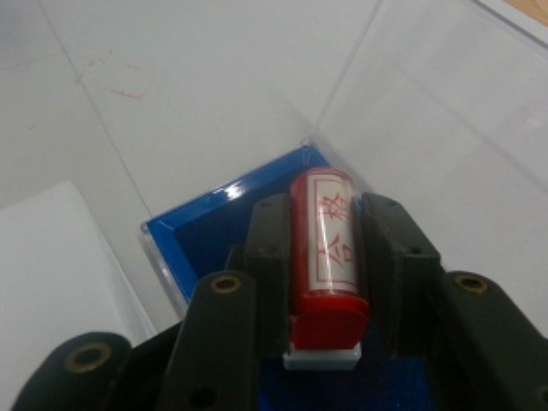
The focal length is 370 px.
The red cylindrical stamp @ <324, 249> is how far from the camera? Answer in a sentence.
Relative to the camera, the red cylindrical stamp @ <324, 249> sits at a depth of 87 mm.
Find which of point <67, 257> and point <86, 88> lies farther from the camera. Answer in a sentence.
In this photo, of point <67, 257> and point <86, 88>, the more distant one is point <86, 88>.
If I'm looking through this camera, how far away is point <535, 74>? Answer in a sentence.
Point <535, 74> has a depth from the camera of 232 mm.
What's the depth of point <2, 137> in this frame? Answer in a sentence.
From the viewpoint of this photo, point <2, 137> is 201 mm away.
farther from camera: point <40, 355> or point <319, 314>? Answer in a sentence.
Between point <40, 355> and point <319, 314>, the greater distance from the camera belongs to point <40, 355>.
